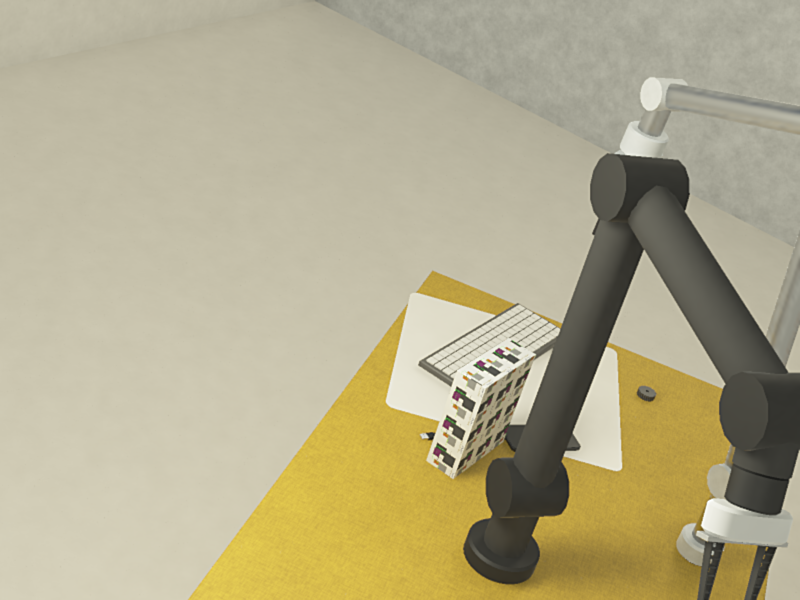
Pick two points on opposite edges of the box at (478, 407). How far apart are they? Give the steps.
True size ≈ 24.9 cm
Opposite edges: (452, 478), (505, 340)
Size in pixels = √((505 − 452)² + (478 − 340)²) = 148 px
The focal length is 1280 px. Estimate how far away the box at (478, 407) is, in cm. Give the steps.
Depth = focal length × true size / size in pixels = 1280 × 24.9 / 148 = 215.4 cm
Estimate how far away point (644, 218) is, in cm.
162.6
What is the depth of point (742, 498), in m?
1.46
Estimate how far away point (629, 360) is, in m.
2.61
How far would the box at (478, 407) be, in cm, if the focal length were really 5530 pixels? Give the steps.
Depth = focal length × true size / size in pixels = 5530 × 24.9 / 148 = 930.4 cm
